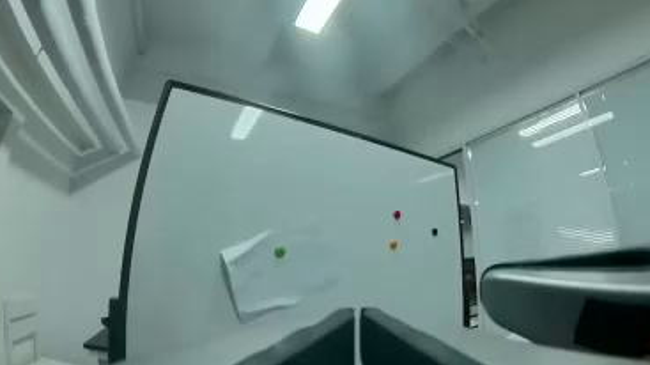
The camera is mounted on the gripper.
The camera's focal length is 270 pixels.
Do you know how wide the paper is? In inches, please.
~8.3 inches
